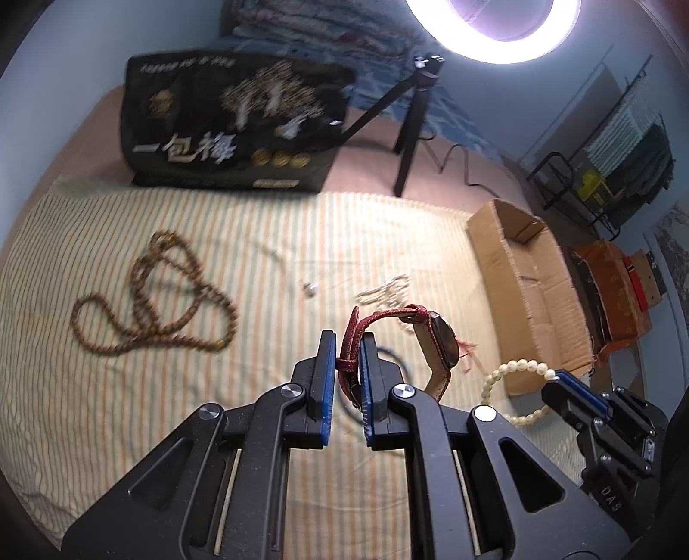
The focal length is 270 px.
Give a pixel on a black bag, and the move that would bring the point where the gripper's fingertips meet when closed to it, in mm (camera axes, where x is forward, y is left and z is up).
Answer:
(233, 129), offset (81, 107, 171)

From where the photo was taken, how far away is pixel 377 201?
32.2 centimetres

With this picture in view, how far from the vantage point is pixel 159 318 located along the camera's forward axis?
0.569 ft

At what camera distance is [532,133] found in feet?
4.768

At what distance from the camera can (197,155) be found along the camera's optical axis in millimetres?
215

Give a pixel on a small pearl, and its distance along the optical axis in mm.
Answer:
(309, 290), 235 mm

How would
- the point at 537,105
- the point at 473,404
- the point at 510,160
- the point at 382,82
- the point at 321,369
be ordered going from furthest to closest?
the point at 510,160 → the point at 537,105 → the point at 382,82 → the point at 473,404 → the point at 321,369

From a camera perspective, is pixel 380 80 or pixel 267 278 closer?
pixel 267 278

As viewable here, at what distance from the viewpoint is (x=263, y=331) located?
0.666 feet

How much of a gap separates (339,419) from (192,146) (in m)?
0.281

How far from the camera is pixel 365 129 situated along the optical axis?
428mm

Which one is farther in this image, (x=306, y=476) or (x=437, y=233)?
(x=437, y=233)

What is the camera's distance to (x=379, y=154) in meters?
0.396

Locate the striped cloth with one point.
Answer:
(129,409)

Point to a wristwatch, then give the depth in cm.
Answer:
(439,340), 11.4 cm

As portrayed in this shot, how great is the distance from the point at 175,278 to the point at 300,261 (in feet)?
0.387

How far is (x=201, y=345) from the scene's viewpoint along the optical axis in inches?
6.99

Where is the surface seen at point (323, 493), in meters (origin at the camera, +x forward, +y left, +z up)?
(0.152, 0.017, -0.170)

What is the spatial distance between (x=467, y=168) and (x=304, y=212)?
1.306 feet

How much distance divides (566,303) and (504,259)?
0.594 feet

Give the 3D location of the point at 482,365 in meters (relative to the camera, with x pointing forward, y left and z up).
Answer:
(0.253, -0.153, -0.104)

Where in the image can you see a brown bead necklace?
[147,301]
